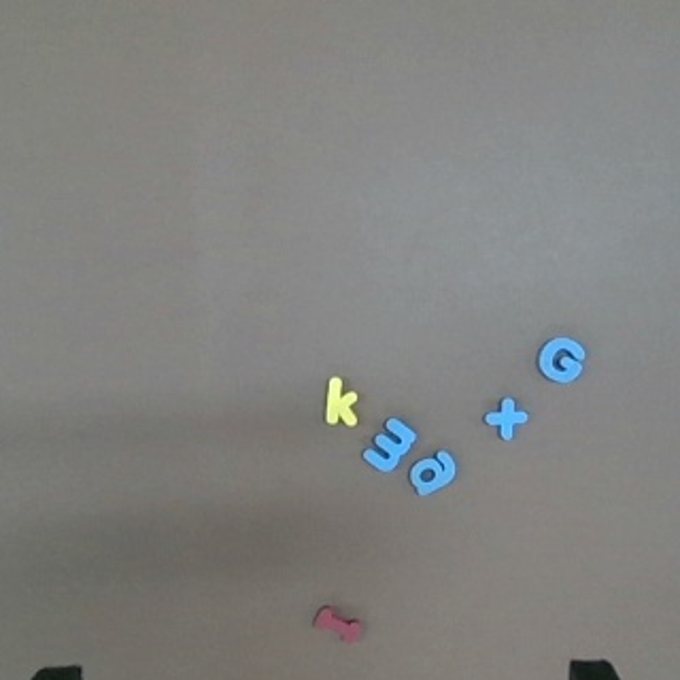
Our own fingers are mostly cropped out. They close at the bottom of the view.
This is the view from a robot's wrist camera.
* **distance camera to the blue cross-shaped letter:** 58.7 centimeters
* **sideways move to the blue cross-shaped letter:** 10.4 centimeters right
